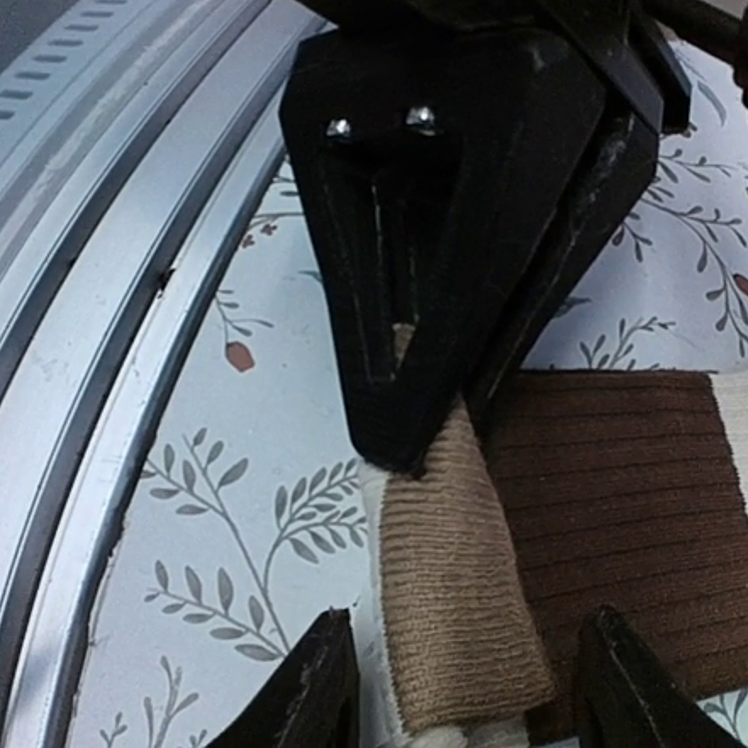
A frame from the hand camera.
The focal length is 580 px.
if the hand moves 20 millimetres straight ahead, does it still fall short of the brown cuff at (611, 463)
Yes.
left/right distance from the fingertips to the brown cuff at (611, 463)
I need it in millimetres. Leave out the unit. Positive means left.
-33
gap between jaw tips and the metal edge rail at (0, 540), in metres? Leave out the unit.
0.103
